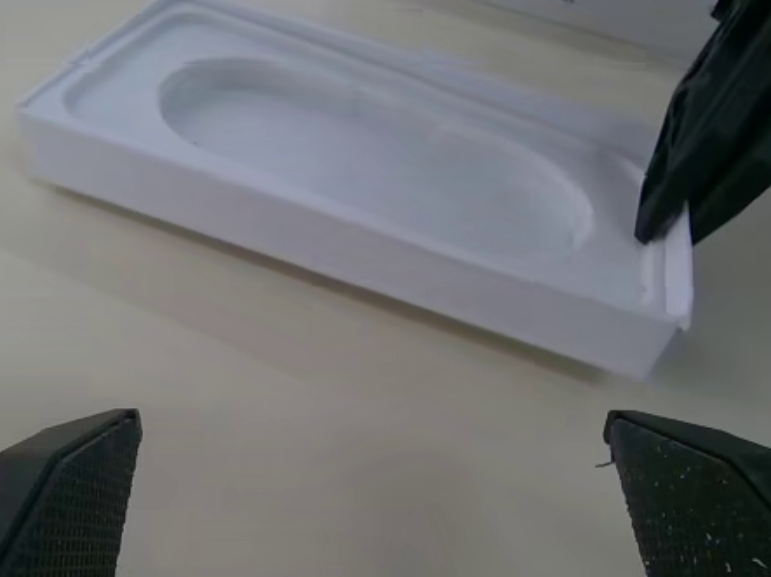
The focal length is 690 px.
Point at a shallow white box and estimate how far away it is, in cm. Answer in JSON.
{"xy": [472, 197], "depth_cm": 21.2}
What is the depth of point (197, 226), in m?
0.184
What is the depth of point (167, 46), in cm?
22.0
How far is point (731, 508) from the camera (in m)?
0.073
